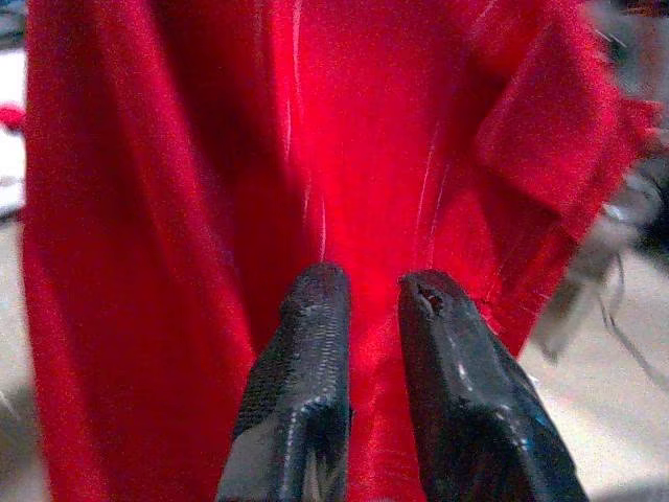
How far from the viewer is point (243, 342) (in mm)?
112

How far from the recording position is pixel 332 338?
68 mm

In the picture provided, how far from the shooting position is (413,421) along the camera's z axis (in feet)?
0.241

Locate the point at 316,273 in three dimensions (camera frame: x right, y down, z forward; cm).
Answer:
(-0.4, 0.4, 8.4)

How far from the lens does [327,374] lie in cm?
6.3

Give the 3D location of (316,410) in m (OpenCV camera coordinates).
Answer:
(-0.003, 0.022, 0.059)

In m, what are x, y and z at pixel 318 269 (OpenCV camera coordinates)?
(-0.004, 0.004, 0.085)

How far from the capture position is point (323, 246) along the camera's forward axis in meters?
0.113

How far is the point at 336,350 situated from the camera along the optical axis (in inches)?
2.62

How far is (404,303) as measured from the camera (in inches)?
3.35

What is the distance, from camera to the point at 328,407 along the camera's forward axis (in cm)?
6.0

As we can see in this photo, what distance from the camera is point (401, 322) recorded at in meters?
0.088
